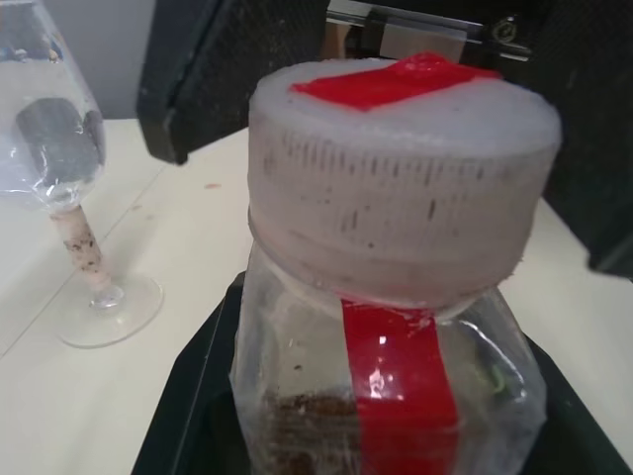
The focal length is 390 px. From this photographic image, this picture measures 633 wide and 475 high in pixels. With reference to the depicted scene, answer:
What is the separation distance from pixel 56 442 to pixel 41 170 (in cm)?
13.5

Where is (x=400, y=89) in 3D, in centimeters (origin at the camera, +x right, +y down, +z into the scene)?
(1.2, -2.3, 6.0)

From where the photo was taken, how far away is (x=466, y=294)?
2.37 inches

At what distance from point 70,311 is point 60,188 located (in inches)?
4.32

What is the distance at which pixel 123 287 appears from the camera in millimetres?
285

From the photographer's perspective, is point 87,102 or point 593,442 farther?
point 87,102

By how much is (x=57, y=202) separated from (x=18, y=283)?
141mm

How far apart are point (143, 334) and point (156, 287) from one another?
0.142 feet

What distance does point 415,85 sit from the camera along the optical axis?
0.061 metres

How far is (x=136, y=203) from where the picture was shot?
1.279 feet

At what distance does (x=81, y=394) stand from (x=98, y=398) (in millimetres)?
12

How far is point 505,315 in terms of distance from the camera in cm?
6.5

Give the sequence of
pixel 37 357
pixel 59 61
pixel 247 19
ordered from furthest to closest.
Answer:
pixel 37 357, pixel 59 61, pixel 247 19

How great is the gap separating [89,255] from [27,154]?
71 millimetres

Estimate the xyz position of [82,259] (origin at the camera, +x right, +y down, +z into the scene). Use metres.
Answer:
(-0.142, 0.013, 0.237)

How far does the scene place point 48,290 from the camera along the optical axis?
11.39 inches

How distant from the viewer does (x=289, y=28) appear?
63 millimetres

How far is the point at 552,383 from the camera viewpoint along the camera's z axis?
62 millimetres

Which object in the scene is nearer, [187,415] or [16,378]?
[187,415]

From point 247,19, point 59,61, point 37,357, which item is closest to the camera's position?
point 247,19

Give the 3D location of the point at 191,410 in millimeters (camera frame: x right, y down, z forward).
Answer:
(-19, 25, 58)

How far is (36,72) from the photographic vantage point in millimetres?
175

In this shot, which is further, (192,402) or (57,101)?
(57,101)
